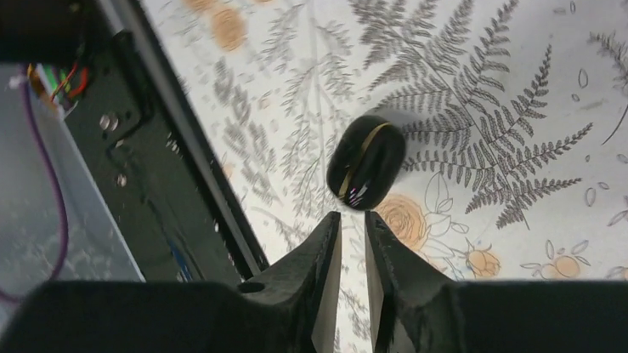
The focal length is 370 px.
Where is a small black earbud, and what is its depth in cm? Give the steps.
Location: (370, 154)
Opposite edges: (344, 203), (388, 121)
Span in the image = √((388 - 344)² + (203 - 121)²) = 93 px
True span ≈ 5.0 cm
Distance from the camera = focal length × true span / span in the image = 370 × 5.0 / 93 = 19.9 cm
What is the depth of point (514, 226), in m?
0.207
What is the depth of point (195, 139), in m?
0.291
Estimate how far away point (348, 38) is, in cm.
22.0
